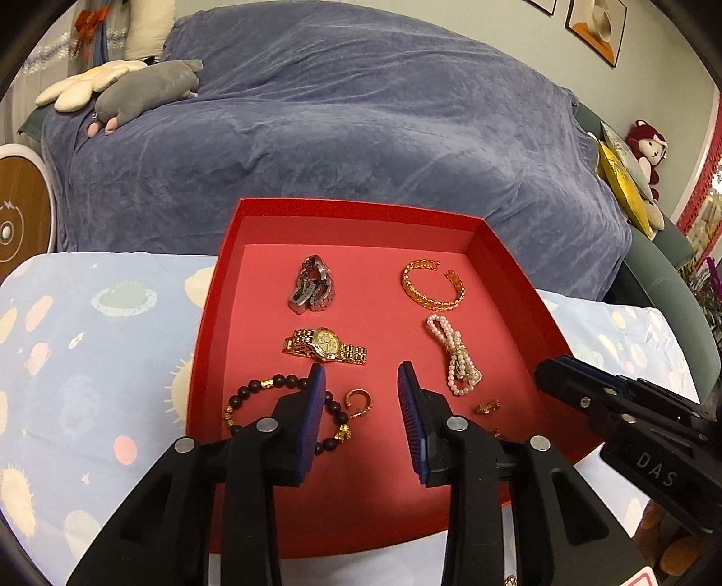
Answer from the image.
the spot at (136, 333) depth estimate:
15.7 centimeters
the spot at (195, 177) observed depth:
54.2 centimeters
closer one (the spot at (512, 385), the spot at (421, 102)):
the spot at (512, 385)
